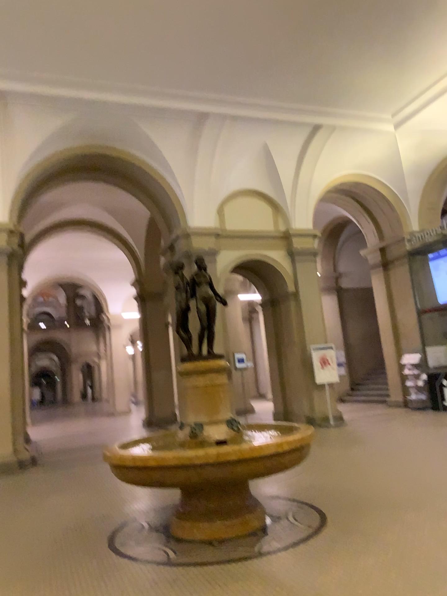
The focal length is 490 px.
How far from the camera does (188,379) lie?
460 cm

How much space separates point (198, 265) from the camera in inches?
192

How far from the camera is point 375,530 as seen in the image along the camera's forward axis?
381 cm

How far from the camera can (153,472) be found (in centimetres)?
377

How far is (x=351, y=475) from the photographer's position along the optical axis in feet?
16.2

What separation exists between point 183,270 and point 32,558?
2.73m

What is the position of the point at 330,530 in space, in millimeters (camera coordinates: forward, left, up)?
(3904, -854, -1889)

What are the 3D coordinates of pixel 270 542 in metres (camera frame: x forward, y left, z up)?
(3.87, -0.37, -1.97)

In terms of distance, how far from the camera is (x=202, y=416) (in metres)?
4.65

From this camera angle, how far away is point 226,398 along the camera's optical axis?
472 cm

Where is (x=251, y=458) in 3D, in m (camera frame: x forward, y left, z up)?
(3.78, -0.22, -1.28)

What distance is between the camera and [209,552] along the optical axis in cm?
382

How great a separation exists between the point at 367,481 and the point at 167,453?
2.15m

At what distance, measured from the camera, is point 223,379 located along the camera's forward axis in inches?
185
